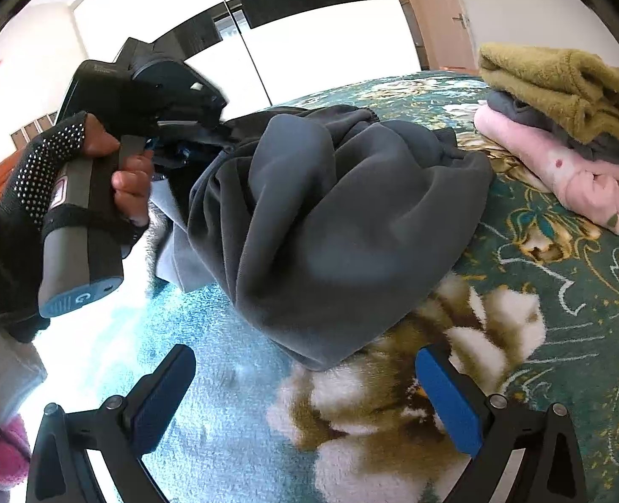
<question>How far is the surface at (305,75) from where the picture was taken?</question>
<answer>It's 1376 millimetres away.</answer>
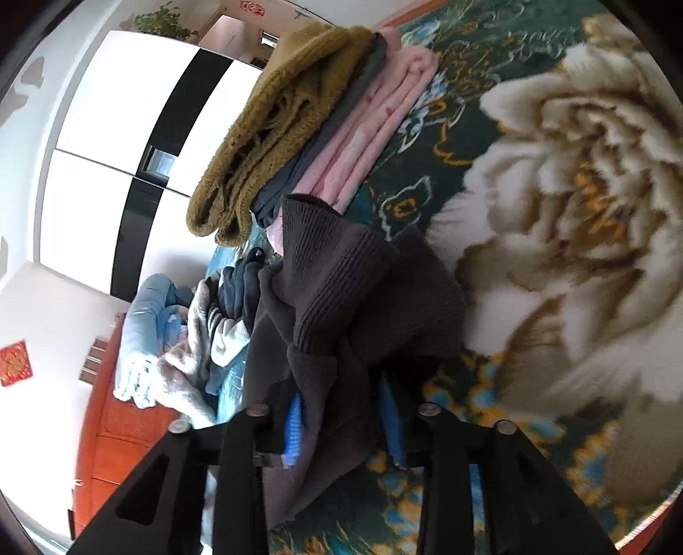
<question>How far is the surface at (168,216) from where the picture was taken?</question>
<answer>It's 1566 millimetres away.</answer>
